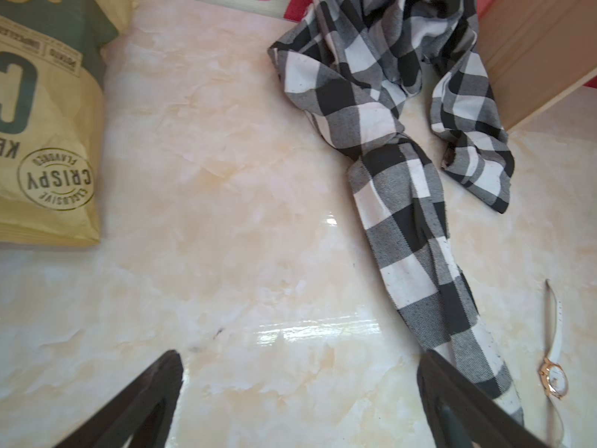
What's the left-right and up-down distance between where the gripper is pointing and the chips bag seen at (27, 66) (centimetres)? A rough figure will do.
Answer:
left: 20 / up: 10
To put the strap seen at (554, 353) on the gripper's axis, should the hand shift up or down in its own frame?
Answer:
down
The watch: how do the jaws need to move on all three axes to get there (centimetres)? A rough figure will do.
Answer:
right: 29 / down: 19 / forward: 11
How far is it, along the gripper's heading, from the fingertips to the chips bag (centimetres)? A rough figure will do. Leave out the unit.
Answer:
15
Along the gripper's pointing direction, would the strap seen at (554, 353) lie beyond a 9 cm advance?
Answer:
Yes
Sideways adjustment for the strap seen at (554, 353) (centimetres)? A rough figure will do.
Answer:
right: 30
